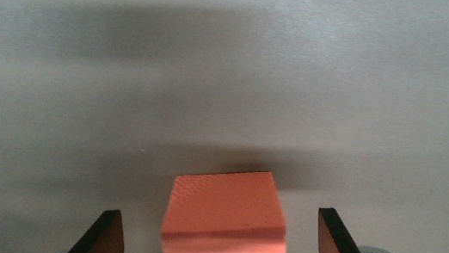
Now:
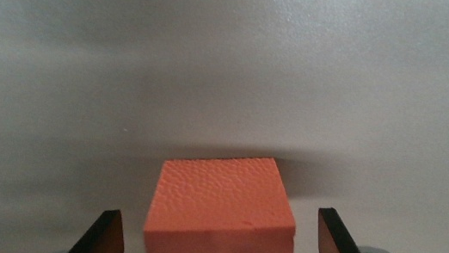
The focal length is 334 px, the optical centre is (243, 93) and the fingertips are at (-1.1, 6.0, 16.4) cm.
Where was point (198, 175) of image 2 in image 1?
[205, 188]
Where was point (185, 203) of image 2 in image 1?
[194, 210]
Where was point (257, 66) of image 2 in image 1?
[258, 80]
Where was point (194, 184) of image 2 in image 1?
[202, 195]
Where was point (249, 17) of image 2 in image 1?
[249, 38]
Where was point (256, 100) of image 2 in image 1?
[257, 108]
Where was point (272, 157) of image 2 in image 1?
[270, 169]
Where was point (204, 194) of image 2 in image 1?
[210, 202]
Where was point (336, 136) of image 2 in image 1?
[334, 139]
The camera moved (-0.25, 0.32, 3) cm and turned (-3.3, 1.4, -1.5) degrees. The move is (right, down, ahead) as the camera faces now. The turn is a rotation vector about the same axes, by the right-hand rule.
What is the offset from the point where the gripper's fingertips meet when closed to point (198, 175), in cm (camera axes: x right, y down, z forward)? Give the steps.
In image 1: (205, 188)
Lens distortion: small
Without the rotation = (205, 188) rotated by (3.3, -1.4, 1.5) degrees = (195, 167)
Disparity in y = 167 - 175 = -8 px, too small to triangulate
Depth ~ 16.5 cm
Right of the camera = (x - centre x) * depth / focal length = (198 - 243) * 16.5 / 334 = -2.2 cm
Down from the camera = (y - centre y) * depth / focal length = (175 - 93) * 16.5 / 334 = 4.1 cm
Offset = (right, down, depth) - fingertips = (-2.2, 4.1, 16.5) - (-1.1, 6.0, 16.4) = (-1.1, -1.9, 0.1) cm
Between the fingers? no
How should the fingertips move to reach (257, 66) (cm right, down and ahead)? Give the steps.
In image 1: (258, 80)
Lens distortion: small
Without the rotation = (258, 80) rotated by (3.3, -1.4, 1.5) degrees = (250, 61)
Disparity in x = 250 - 257 = -7 px, too small to triangulate
Depth ~ 17.1 cm
Right of the camera = (x - centre x) * depth / focal length = (257 - 243) * 17.1 / 334 = 0.7 cm
Down from the camera = (y - centre y) * depth / focal length = (66 - 93) * 17.1 / 334 = -1.4 cm
Offset = (right, down, depth) - fingertips = (0.7, -1.4, 17.1) - (-1.1, 6.0, 16.4) = (1.8, -7.4, 0.7) cm
Between the fingers? no
